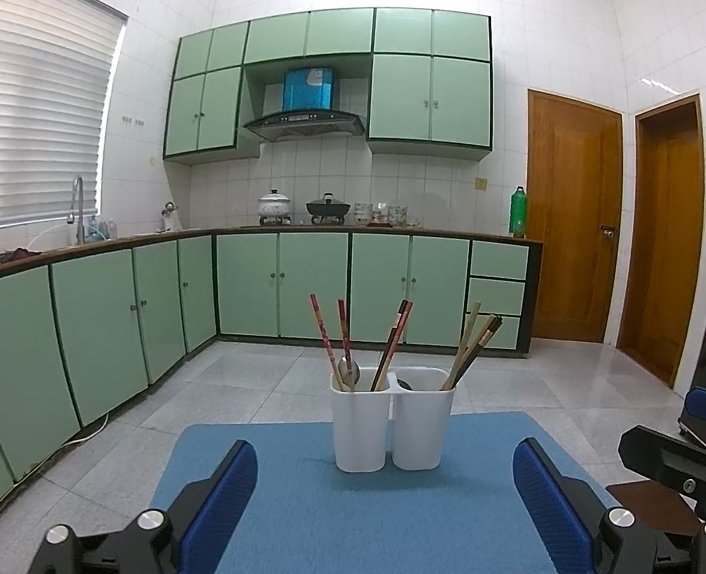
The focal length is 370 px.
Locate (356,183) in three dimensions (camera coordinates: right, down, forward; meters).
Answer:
(0.020, -0.776, 2.682)

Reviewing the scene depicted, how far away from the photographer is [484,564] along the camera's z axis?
10.68 inches

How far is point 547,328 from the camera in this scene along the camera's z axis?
2.643m

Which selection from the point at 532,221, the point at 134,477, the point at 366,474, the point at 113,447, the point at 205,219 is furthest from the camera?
the point at 205,219

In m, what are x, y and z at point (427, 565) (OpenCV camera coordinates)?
(0.069, 0.269, 0.278)

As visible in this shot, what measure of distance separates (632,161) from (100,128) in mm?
3779

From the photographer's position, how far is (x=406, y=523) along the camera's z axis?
340 mm

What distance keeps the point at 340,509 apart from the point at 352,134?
8.668ft

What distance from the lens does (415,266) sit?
7.227 ft

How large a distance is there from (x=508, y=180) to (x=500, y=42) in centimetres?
120.3

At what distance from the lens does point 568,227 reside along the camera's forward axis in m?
2.487

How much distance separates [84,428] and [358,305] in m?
1.706

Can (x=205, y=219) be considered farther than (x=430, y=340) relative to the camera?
Yes

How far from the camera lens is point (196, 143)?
92.80 inches

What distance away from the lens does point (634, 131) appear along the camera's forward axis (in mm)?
2158

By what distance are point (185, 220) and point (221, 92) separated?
1.096m

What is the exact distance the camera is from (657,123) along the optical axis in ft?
6.281

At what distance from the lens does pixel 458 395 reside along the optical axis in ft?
5.625

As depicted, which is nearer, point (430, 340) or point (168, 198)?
point (430, 340)

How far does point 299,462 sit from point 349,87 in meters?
2.750

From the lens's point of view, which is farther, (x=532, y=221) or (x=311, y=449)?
(x=532, y=221)

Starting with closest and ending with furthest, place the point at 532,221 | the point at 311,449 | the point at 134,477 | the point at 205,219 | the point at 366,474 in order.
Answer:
the point at 366,474 < the point at 311,449 < the point at 134,477 < the point at 532,221 < the point at 205,219

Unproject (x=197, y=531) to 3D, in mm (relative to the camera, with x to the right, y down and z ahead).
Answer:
(-40, 57, 69)
